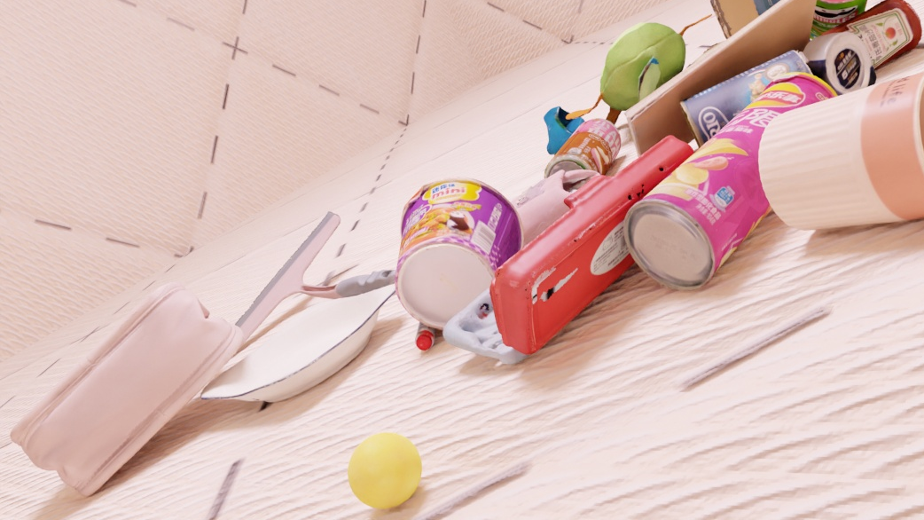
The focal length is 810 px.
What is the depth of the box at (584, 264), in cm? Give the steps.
Endpoints: (685, 142), (480, 355)
Real size ≈ 21.8 cm
Size in the image = √((685 − 480)² + (355 − 142)²) = 296 px
Depth = focal length × real size / size in the image = 810 × 21.8 / 296 = 59.7 cm
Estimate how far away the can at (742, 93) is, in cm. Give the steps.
Endpoints: (689, 124), (799, 51)
Real size ≈ 11.6 cm
Size in the image = √((799 − 689)² + (124 − 51)²) = 132 px
Depth = focal length × real size / size in the image = 810 × 11.6 / 132 = 71.2 cm
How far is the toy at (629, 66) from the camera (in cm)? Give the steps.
Endpoints: (564, 122), (681, 32)
Real size ≈ 18.8 cm
Size in the image = √((681 − 564)² + (122 − 32)²) = 148 px
Depth = focal length × real size / size in the image = 810 × 18.8 / 148 = 102.9 cm
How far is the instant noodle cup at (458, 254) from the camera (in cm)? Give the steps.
Endpoints: (440, 181), (440, 330)
Real size ≈ 12.6 cm
Size in the image = 330 − 181 = 149 px
Depth = focal length × real size / size in the image = 810 × 12.6 / 149 = 68.5 cm
